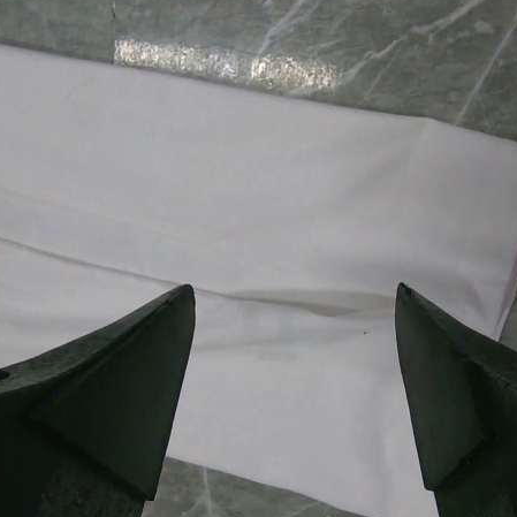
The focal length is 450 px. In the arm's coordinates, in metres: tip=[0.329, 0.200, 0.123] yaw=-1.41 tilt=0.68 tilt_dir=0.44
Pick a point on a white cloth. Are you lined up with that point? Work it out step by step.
White cloth: at (98, 185)
Spot straight below the gripper: (344, 231)
Offset right in the image ≈ -0.152 m
Offset up in the image ≈ 0.023 m
Image right, in the arm's axes = (cos(yaw), sin(yaw)) = (cos(-1.41), sin(-1.41)) = (0.160, -0.987)
Image up, in the arm's axes = (-sin(yaw), cos(yaw)) = (0.987, 0.160)
Move = offset right × image right + offset up × image up = -0.152 × (0.160, -0.987) + 0.023 × (0.987, 0.160) = (-0.002, 0.154) m
New position = tip + move = (0.329, 0.200) + (-0.002, 0.154) = (0.327, 0.354) m
Length of the move = √((-0.002)² + 0.154²) = 0.154 m
Lined up (within 0.02 m)? 0.154 ≥ 0.02, so no
